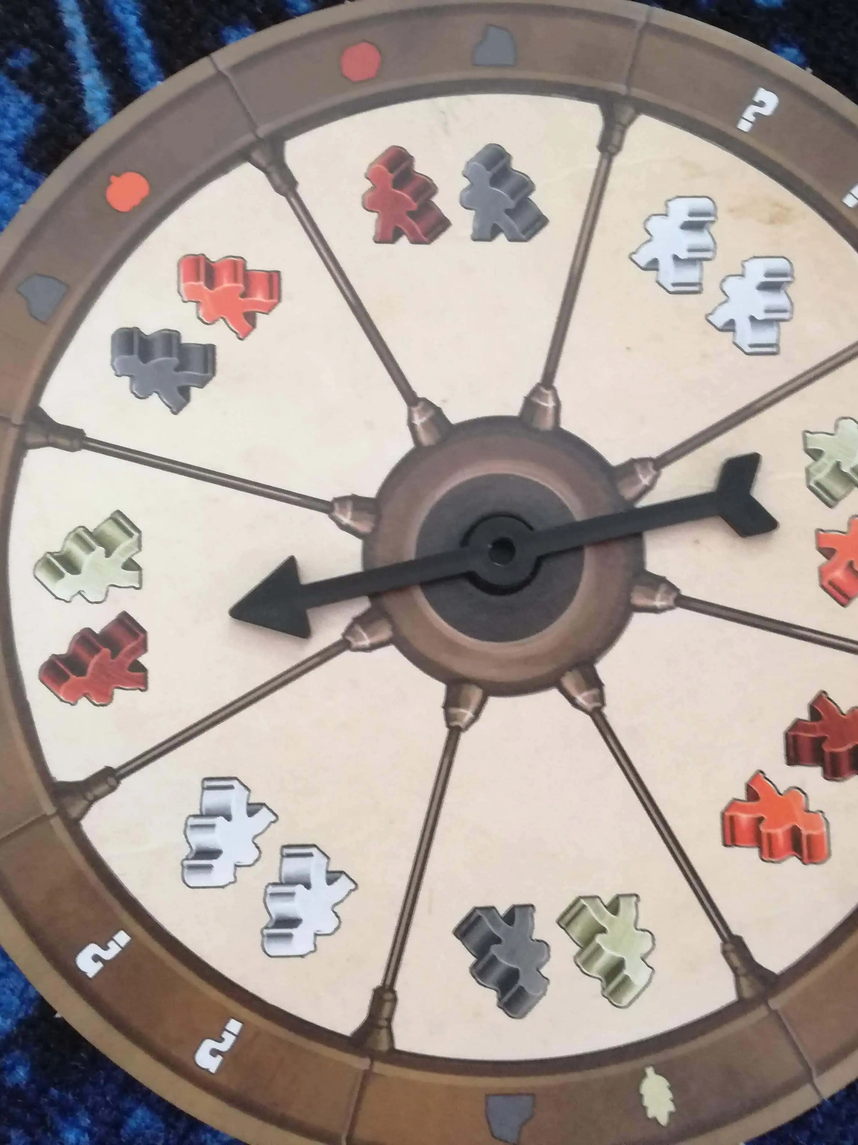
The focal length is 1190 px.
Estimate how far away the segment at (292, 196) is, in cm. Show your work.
Endpoints: (252, 151), (618, 151)
True size: about 6.7 cm
Size in the image = 618 - 252 = 366 px
Depth = focal length * true size / size in the image = 1190 * 6.7 / 366 = 21.8 cm
